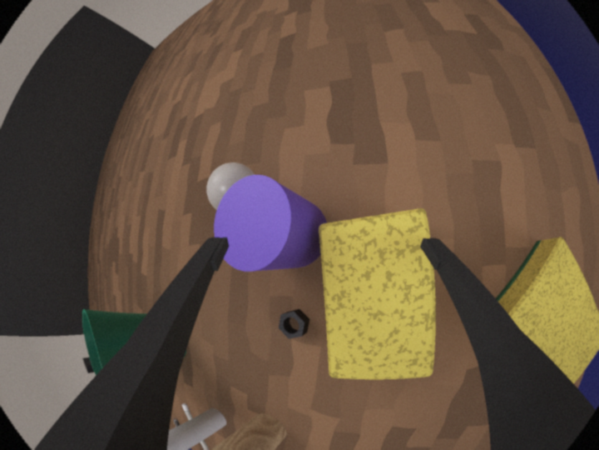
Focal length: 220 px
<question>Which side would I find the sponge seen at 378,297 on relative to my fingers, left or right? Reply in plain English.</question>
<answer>Looks like right.</answer>
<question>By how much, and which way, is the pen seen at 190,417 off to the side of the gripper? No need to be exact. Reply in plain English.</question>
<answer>It's 16 cm to the left.</answer>
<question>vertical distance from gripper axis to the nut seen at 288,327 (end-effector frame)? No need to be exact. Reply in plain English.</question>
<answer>Just 9 cm down.</answer>
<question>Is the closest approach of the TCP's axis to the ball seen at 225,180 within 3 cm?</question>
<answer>nope</answer>
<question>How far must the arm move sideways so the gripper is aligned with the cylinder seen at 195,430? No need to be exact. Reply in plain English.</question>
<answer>12 cm to the left.</answer>
